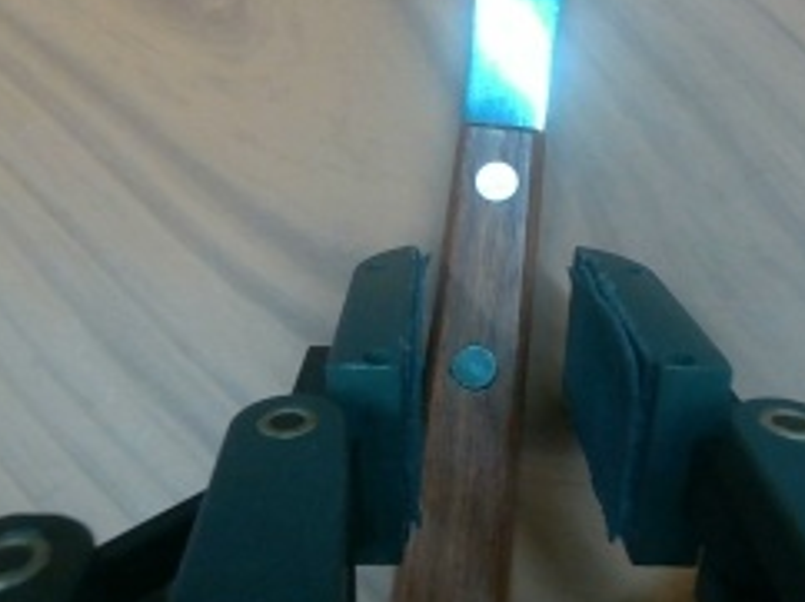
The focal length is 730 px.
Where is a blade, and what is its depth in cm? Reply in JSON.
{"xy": [500, 104], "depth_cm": 9.6}
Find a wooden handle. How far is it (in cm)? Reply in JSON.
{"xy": [450, 583], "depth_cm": 8.3}
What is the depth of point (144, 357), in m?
0.115
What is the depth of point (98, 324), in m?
0.116
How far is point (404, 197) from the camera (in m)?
0.116
